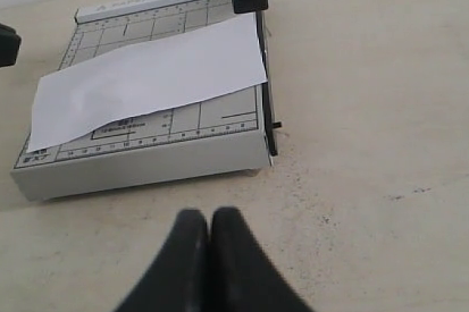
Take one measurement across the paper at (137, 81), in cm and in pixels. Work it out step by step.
Actual size ≈ 18.3 cm
Opposite edges: (32, 113), (258, 45)
Size in the image = √((258 − 32)² + (113 − 45)²) = 236 px
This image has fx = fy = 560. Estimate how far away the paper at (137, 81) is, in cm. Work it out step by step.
Depth = focal length × actual size ÷ size in the image = 560 × 18.3 ÷ 236 = 43.4 cm
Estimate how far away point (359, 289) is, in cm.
29.4
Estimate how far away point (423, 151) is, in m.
0.36
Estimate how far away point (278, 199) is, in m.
0.36
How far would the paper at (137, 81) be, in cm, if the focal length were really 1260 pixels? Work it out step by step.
Depth = focal length × actual size ÷ size in the image = 1260 × 18.3 ÷ 236 = 97.7 cm
